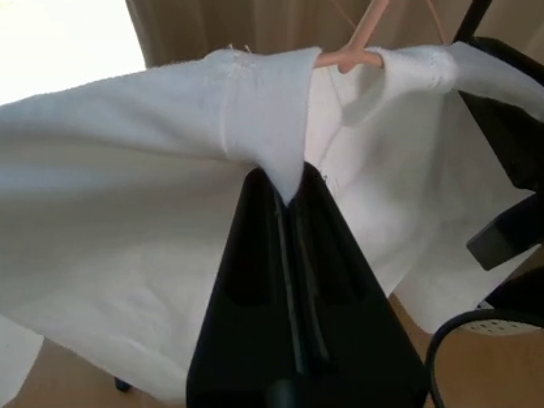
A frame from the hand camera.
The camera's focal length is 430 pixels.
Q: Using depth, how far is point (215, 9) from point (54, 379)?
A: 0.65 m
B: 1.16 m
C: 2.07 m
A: B
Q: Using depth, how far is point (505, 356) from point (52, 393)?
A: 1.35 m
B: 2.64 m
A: A
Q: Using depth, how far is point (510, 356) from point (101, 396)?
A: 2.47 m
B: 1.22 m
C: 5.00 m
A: B
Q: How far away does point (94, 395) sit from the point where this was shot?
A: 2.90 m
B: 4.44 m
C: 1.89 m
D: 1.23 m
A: D
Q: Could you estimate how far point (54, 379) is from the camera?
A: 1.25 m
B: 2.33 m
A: A
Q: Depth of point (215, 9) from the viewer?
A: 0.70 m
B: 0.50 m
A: A
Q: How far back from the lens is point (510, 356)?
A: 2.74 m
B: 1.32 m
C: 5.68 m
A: B
